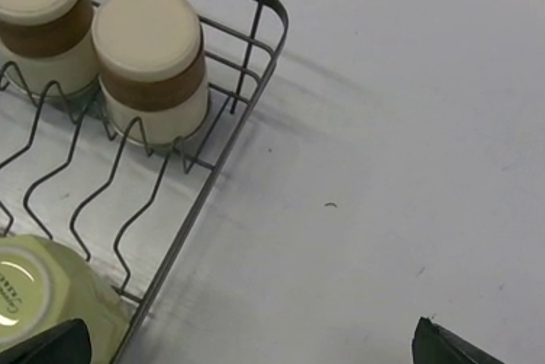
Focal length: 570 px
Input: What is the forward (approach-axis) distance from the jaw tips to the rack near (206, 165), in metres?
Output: Roughly 0.250 m.
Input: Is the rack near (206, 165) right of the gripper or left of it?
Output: Pretty sure it's left.
